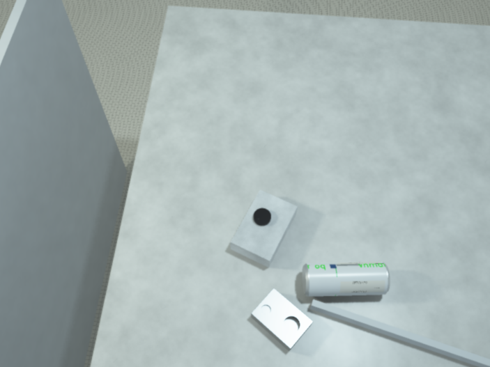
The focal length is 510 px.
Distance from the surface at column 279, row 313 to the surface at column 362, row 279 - 14 cm
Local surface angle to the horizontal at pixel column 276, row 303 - 0 deg
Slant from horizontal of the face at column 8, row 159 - 90 deg
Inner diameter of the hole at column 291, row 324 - 3 cm
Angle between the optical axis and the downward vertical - 29 deg
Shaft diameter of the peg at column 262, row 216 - 3 cm
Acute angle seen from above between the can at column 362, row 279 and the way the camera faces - 87 deg
